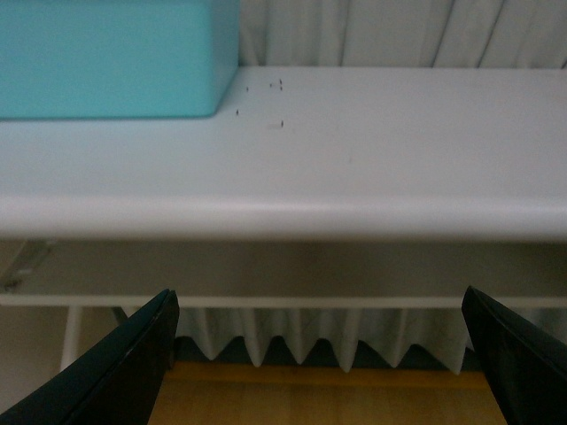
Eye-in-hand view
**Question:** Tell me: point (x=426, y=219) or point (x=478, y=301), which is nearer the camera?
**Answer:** Point (x=478, y=301)

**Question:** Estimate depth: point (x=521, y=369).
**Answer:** 8 cm

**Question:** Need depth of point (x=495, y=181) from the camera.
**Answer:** 27 cm

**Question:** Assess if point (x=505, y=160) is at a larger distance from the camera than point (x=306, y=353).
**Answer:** No

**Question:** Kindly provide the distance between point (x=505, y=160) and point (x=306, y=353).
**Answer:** 69 cm

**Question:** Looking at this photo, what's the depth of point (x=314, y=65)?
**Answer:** 54 cm

